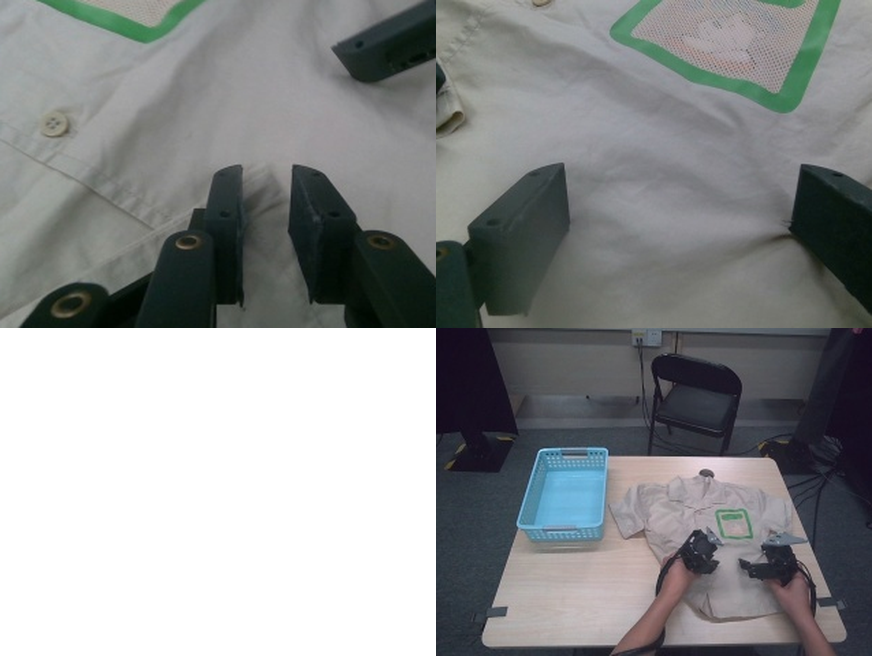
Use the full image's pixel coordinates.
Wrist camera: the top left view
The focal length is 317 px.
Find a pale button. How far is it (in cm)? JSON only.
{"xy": [54, 124], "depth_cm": 11.9}
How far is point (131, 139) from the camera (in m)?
0.118
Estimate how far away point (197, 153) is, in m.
0.118
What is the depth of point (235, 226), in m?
0.068
